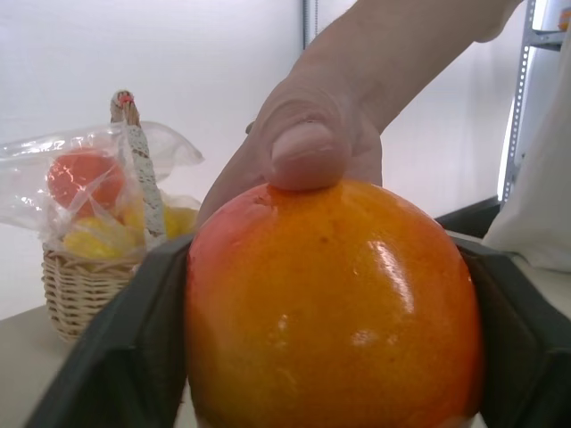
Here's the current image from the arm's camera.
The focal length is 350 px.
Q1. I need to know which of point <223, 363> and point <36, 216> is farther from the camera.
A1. Point <36, 216> is further away.

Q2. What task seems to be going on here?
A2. A hand seems to be placing a round item in the gripper or taking it out.

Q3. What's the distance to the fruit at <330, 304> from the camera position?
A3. I'd estimate 2.5 inches.

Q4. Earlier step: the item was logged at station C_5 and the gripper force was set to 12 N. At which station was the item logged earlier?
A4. Station C_5.

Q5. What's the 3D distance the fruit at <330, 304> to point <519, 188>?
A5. It comes to 23.3 inches.

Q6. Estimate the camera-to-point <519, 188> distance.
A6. I'd say 21.1 inches.

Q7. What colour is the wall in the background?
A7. The wall in the background is white.

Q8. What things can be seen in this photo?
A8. There is a hand, a shiny round fruit-like item, dark gripper fingers, a wicker basket, a clear plastic bag with red and yellow items, and part of a metal shelf.

